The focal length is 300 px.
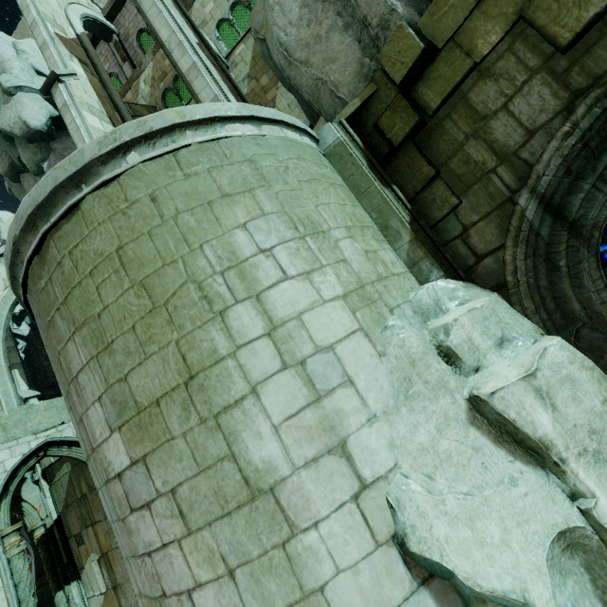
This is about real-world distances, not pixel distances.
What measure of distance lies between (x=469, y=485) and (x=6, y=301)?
12.0m

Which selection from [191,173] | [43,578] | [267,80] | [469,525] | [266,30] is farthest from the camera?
[43,578]

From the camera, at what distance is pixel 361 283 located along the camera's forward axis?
10.9 feet

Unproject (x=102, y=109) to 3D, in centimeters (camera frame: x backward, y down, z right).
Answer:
(-1121, -716, -741)

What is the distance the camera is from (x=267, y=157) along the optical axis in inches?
144

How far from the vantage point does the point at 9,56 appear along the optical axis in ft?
56.6

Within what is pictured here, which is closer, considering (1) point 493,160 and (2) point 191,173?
(2) point 191,173

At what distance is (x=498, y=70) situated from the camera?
3.92 meters

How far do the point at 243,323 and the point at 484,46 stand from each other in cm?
466

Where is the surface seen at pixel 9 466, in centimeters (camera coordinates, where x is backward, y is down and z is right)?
(-693, 372, -673)

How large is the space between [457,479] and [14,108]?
23.9 meters

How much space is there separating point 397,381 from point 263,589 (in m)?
1.97

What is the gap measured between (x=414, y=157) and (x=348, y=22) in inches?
101

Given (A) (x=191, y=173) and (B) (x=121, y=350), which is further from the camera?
(A) (x=191, y=173)

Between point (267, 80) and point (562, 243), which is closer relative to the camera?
point (562, 243)

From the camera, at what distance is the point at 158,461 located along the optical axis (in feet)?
8.99

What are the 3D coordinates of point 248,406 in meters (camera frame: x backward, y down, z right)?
(-2.63, 0.89, -0.47)

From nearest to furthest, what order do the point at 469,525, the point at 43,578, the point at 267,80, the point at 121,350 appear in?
the point at 469,525
the point at 121,350
the point at 267,80
the point at 43,578

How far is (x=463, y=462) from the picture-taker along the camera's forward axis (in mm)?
2514

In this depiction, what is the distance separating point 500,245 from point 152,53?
20.3m

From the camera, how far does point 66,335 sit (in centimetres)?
334

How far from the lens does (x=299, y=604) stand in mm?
2297

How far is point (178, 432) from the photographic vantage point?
2697mm
